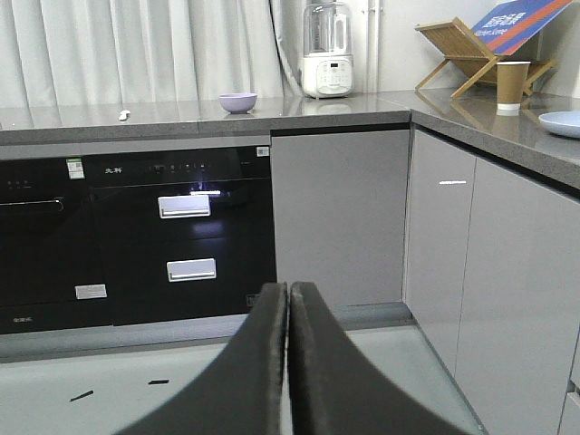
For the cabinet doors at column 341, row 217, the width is 0.46 metres.
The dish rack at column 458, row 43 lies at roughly 1.70 metres from the camera.
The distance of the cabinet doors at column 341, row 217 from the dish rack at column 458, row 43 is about 0.79 metres.
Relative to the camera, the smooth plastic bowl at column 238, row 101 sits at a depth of 1.48 metres.
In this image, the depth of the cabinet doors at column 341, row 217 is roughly 1.56 metres.
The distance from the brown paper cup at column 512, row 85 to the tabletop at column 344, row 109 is 0.51 metres.
